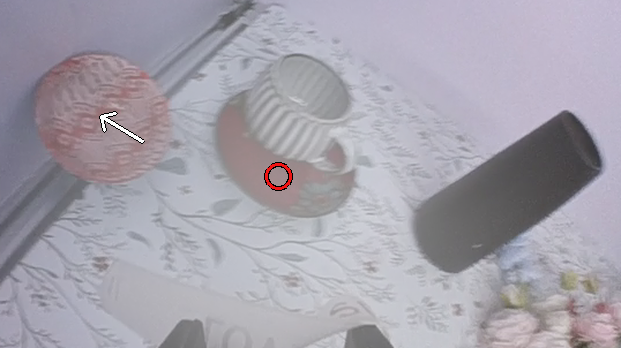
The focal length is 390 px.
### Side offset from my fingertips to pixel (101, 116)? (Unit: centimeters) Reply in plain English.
The left-right offset of pixel (101, 116) with respect to the end effector is 15.3 cm left.

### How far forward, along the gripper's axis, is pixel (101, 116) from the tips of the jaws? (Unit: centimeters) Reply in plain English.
Moving straight along its axis, the tool tip reaches the level of pixel (101, 116) after 23.8 cm.

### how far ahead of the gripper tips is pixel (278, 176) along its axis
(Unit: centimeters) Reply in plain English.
The approach-axis offset between the TCP and pixel (278, 176) is 26.7 cm.

